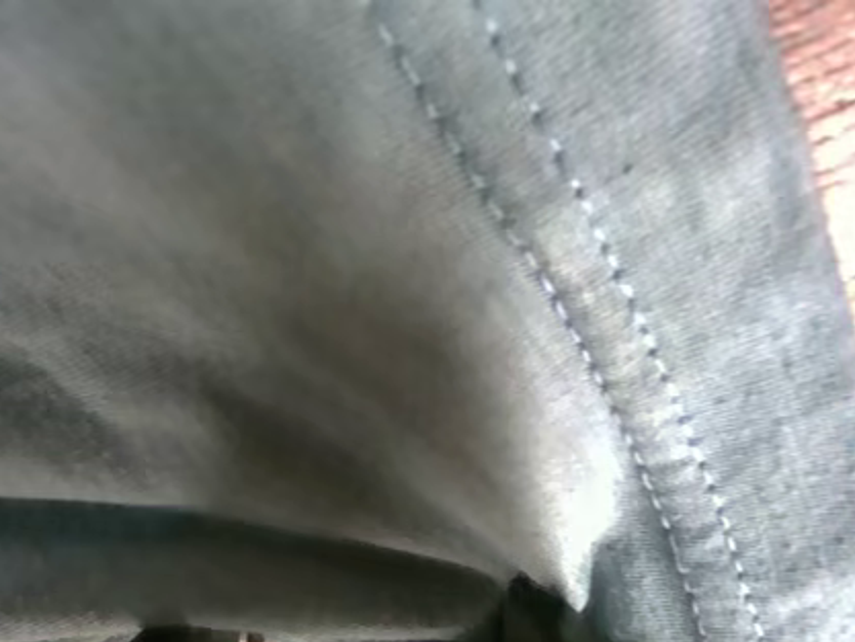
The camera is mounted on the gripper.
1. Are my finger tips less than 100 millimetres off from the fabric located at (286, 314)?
Yes.
